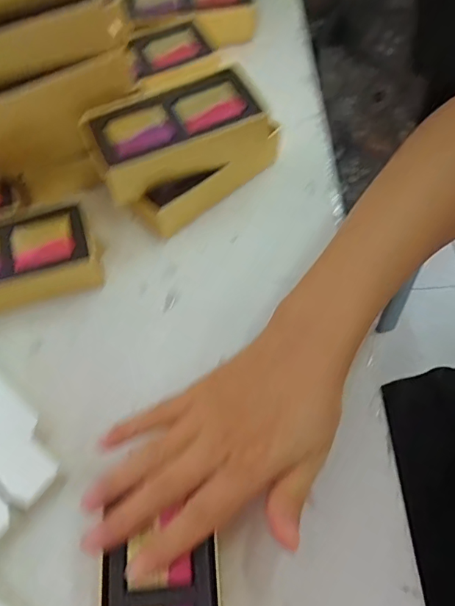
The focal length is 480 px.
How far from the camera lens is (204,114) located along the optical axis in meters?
0.33

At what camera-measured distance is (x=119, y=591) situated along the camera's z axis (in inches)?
8.32

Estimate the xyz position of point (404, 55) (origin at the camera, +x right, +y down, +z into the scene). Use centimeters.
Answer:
(21.9, -30.5, 64.0)

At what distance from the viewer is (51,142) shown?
1.113ft

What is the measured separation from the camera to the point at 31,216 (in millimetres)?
328

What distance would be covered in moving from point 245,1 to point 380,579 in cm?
45.6

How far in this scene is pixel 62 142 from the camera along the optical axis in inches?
13.52

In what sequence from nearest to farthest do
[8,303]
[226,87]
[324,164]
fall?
[8,303]
[226,87]
[324,164]

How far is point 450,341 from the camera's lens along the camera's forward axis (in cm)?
108.5

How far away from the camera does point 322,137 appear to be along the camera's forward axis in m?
0.40

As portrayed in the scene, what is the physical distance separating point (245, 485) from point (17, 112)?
0.27 meters

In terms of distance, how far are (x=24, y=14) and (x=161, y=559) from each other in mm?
299

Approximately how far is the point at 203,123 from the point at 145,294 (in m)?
0.12

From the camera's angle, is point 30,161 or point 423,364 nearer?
point 30,161

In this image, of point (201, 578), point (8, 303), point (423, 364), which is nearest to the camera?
point (201, 578)

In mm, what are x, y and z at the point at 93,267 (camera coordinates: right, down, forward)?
(-88, -22, 310)

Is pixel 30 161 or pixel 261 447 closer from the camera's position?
pixel 261 447

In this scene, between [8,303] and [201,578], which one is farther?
[8,303]

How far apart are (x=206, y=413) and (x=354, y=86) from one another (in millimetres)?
551

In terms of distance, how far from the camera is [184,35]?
41.5 centimetres

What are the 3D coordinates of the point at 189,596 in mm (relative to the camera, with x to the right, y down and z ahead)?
(-18, 137, 210)

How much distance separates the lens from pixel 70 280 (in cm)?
30.9

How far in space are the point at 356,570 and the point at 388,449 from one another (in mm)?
67
